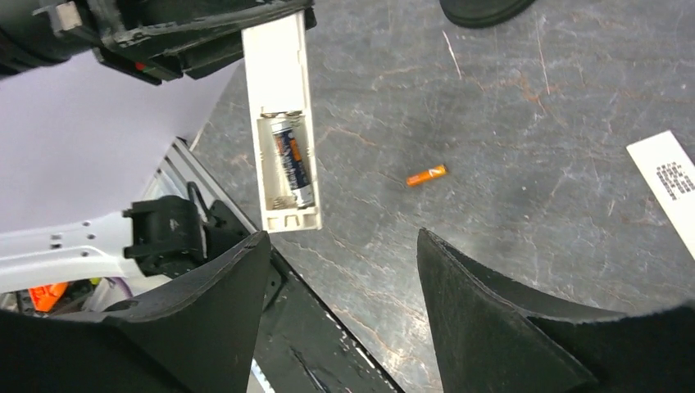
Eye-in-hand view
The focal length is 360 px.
Question: Measure the straight-line distance from the surface at (610,111) to the surface at (134,196). Reply in plain English.
Answer: Going straight from the surface at (610,111) to the surface at (134,196) covers 75.6 cm.

Question: Please tell me the depth of the surface at (134,196) as seen from the camera. Reply in plain English.
Answer: The surface at (134,196) has a depth from the camera of 69.2 cm.

Question: When you look at this photo, can you tell me which of the two, the surface at (442,87) or the surface at (610,111), is positioned farther away from the camera that took it? Reply in plain English.
Answer: Of the surface at (442,87) and the surface at (610,111), the one with the larger depth is the surface at (442,87).

Question: From this vantage point, how far off is the surface at (545,92)? Reply in plain English.
Answer: The estimated depth of the surface at (545,92) from the camera is 32.7 cm.

Question: Give the depth of the surface at (672,181) relative to the camera. Reply in plain English.
Answer: Measured from the camera, the surface at (672,181) is 25.9 cm away.

Question: Tell which is farther away: the surface at (210,238) or the surface at (584,168). Reply in plain English.
Answer: Looking at the surface at (210,238) and the surface at (584,168), the one further back is the surface at (210,238).

